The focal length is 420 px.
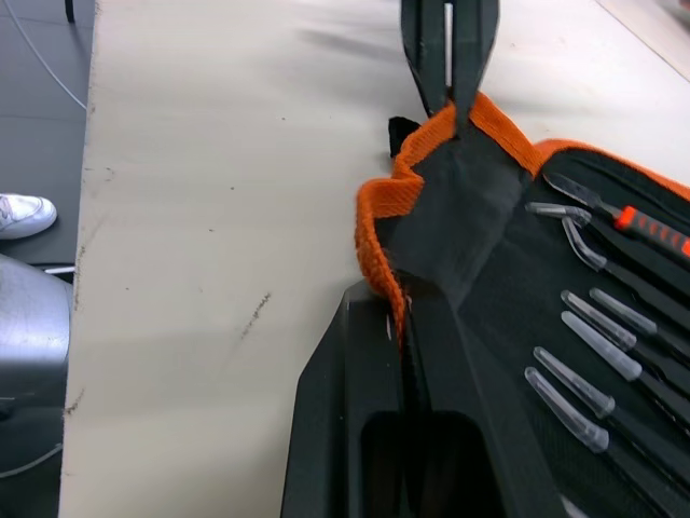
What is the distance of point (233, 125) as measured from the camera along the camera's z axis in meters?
0.14

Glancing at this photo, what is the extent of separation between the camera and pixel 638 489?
0.10 meters

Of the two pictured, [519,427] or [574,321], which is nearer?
[519,427]

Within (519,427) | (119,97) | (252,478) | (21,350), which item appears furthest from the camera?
(21,350)

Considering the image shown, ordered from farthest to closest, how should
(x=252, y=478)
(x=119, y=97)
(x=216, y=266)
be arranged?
(x=119, y=97), (x=216, y=266), (x=252, y=478)

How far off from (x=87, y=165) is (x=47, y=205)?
0.93 m

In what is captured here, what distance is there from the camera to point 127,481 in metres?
0.08

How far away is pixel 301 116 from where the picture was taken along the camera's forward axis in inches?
5.92

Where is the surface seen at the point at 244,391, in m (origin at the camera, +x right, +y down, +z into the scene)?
(-0.022, 0.029, 0.094)

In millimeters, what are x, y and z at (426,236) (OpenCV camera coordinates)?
(23, -6, 125)

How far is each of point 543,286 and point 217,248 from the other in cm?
9.5

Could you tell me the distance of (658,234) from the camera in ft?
0.49

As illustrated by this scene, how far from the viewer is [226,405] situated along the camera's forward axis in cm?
9.1

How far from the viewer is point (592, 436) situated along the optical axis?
10.4 centimetres

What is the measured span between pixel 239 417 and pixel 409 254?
6.1cm

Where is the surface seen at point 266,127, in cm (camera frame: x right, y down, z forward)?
(-2.7, -4.3, 14.4)

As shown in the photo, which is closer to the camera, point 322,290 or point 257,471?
point 257,471

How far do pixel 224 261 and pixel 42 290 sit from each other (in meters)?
0.27

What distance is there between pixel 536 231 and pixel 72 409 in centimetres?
13.7

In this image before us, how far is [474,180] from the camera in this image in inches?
5.76

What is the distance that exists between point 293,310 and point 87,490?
5.4cm

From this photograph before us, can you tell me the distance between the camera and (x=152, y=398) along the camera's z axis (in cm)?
8.9

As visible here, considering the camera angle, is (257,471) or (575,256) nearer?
(257,471)
